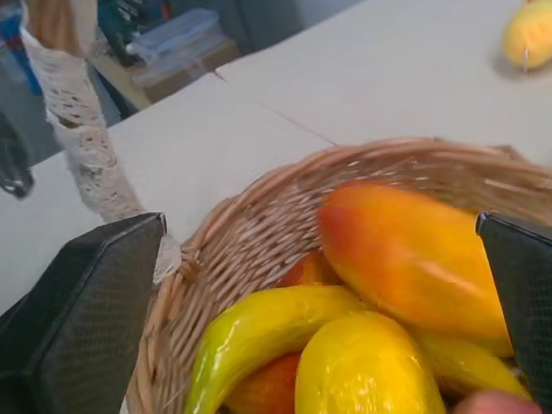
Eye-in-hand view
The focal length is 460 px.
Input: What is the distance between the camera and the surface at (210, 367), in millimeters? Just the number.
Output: 175
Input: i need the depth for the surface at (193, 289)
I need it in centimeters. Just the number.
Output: 21.0
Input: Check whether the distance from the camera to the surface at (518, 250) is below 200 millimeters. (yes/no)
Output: yes
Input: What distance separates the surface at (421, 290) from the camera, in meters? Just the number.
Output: 0.171
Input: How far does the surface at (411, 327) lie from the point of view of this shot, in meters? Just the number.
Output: 0.178
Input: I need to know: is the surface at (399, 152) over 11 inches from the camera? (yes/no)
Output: no
